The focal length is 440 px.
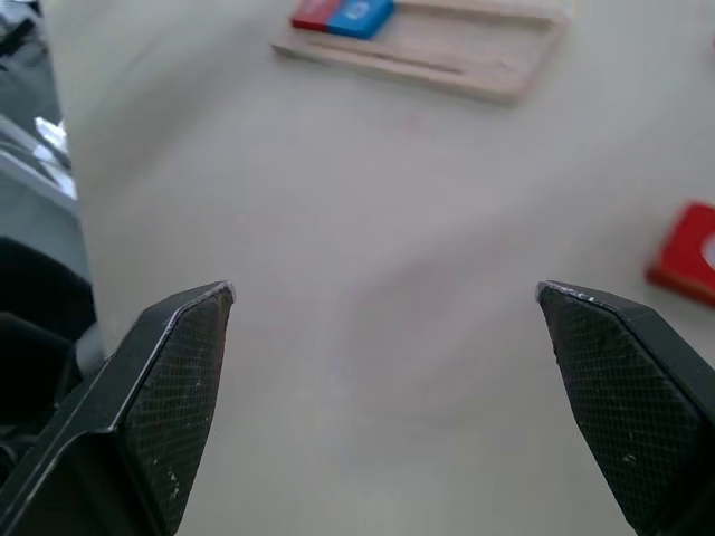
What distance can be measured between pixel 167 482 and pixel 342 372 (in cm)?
10.2

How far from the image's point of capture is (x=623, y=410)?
0.231 feet

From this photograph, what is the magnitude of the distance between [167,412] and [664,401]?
0.07m

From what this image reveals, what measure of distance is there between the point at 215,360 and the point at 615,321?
0.242 feet

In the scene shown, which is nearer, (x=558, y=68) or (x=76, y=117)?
(x=558, y=68)

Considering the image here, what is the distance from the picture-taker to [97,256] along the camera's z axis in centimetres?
25.8

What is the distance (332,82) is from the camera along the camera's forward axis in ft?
0.80

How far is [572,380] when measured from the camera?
0.09 m

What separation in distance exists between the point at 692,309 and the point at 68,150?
38.7cm

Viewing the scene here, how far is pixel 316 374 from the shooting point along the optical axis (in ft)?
0.54

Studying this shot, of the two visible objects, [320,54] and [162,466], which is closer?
[162,466]

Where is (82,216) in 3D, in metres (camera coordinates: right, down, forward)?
(-0.176, -0.033, 0.284)

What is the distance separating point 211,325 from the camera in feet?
0.28

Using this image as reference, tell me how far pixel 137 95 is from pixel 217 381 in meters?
0.30

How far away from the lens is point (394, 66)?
0.23m

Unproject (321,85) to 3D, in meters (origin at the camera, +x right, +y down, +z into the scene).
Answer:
(-0.017, -0.102, 0.245)

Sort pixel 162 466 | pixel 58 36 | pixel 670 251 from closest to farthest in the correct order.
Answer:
pixel 162 466 → pixel 670 251 → pixel 58 36

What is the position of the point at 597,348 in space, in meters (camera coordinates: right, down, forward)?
(0.044, 0.015, 0.078)

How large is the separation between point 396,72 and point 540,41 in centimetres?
7.0

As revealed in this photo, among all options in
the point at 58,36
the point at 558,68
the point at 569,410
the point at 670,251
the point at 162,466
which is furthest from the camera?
the point at 58,36

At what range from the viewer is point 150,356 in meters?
0.06

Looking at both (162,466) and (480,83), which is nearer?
(162,466)

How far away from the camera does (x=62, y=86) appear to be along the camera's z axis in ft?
1.26
